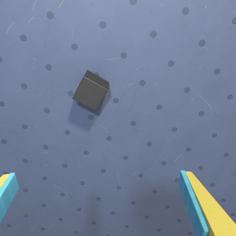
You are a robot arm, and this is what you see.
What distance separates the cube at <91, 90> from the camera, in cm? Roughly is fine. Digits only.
32
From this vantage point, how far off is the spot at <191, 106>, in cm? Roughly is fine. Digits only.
38
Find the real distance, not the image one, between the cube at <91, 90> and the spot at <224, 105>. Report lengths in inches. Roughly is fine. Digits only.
9
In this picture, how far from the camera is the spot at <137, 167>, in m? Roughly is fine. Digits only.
0.43
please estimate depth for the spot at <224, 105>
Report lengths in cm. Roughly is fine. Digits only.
38
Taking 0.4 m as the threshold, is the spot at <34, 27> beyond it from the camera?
Nope
